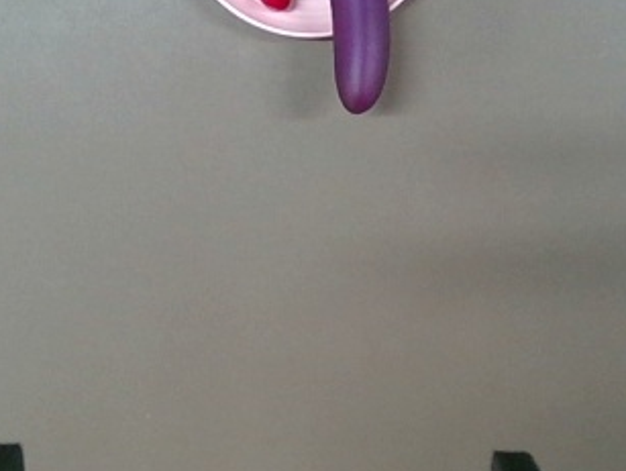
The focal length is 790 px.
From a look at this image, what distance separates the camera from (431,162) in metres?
0.620

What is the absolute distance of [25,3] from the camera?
0.596 m

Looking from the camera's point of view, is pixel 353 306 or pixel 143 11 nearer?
pixel 143 11

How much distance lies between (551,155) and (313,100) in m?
0.191

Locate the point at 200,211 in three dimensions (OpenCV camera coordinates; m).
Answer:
(-0.090, -0.020, 0.633)

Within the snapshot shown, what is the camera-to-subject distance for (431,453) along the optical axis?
0.679m

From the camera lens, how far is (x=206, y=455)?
683 millimetres

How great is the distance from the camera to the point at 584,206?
2.053 feet

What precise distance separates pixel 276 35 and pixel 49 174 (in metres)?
0.211

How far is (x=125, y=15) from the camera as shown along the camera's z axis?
597 millimetres

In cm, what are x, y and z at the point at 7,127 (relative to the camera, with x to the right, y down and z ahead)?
(-24.2, -8.6, 61.9)

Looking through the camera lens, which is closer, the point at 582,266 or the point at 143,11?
the point at 143,11

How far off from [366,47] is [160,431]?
367 millimetres

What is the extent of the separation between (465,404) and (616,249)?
0.581 ft

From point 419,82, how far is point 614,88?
5.93 inches

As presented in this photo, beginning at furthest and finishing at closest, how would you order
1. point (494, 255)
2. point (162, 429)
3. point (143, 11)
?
1. point (162, 429)
2. point (494, 255)
3. point (143, 11)

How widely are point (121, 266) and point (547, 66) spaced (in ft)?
1.220

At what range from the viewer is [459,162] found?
61.9cm

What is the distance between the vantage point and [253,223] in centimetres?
63.4

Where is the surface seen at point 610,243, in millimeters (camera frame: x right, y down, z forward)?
(238, 6, 633)

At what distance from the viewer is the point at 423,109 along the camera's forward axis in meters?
0.610

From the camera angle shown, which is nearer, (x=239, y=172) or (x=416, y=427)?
(x=239, y=172)

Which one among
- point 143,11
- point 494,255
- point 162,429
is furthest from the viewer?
point 162,429
